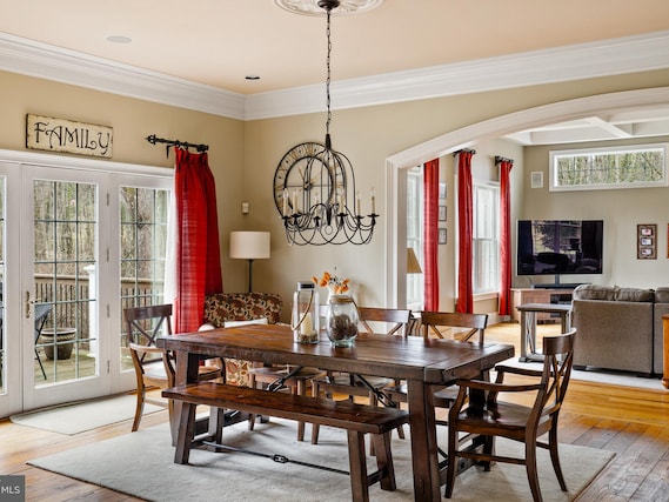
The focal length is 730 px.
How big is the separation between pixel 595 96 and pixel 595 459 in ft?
8.55

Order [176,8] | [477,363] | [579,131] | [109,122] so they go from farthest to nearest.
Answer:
1. [579,131]
2. [109,122]
3. [176,8]
4. [477,363]

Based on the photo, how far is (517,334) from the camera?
9990mm

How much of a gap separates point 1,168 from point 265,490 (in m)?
3.06

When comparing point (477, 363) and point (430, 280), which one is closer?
point (477, 363)

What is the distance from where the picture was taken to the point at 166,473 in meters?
4.09

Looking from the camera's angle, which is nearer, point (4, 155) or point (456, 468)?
point (456, 468)

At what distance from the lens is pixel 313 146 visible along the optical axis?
6.85 metres

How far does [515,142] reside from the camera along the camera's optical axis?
37.9 feet

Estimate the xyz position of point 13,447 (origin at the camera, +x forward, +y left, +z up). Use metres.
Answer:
(4.58, 2.03, -1.24)

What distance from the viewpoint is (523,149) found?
39.0 feet

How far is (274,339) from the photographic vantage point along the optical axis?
14.5ft

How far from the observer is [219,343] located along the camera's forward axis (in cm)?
423

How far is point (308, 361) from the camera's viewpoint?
3.84 metres

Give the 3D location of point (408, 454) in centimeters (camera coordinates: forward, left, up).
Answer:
(446, -45, -124)

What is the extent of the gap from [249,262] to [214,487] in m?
3.56

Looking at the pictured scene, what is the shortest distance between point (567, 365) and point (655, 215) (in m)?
7.83

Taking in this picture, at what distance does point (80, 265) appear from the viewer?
5.80 meters

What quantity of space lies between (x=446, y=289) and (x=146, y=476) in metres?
6.35

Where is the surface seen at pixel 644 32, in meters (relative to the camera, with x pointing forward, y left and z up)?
(5.04, -2.13, 1.50)

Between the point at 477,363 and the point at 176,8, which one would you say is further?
the point at 176,8

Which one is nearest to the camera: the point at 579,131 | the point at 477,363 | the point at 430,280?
the point at 477,363

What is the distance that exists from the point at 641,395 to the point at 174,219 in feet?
14.1
